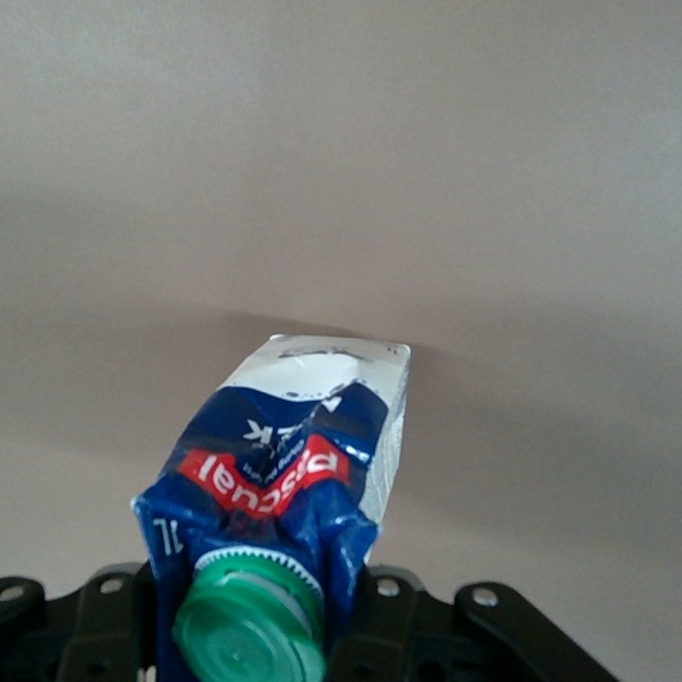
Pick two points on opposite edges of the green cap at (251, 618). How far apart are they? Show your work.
Real span: about 2.9 cm
Endpoints: (176, 618), (320, 618)
Apparent span = 320 - 176 = 144 px
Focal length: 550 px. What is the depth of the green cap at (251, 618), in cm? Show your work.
Depth = focal length * real span / apparent span = 550 * 2.9 / 144 = 11.1 cm
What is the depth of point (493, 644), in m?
0.10
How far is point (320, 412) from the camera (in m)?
0.15
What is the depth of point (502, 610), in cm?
10.5
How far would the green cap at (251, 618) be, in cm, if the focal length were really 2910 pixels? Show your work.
Depth = focal length * real span / apparent span = 2910 * 2.9 / 144 = 58.6 cm
